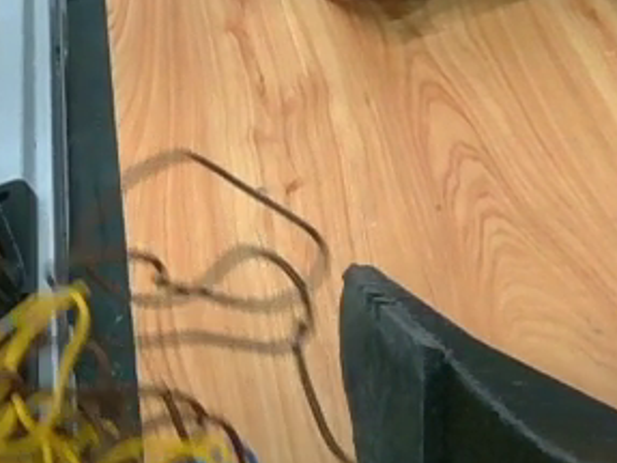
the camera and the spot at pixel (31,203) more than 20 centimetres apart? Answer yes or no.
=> Yes
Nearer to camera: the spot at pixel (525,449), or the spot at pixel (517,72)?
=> The spot at pixel (525,449)
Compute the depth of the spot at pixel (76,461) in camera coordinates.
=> Approximately 38.0 centimetres
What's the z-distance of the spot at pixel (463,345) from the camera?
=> Approximately 11.3 centimetres
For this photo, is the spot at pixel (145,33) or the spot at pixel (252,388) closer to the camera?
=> The spot at pixel (252,388)
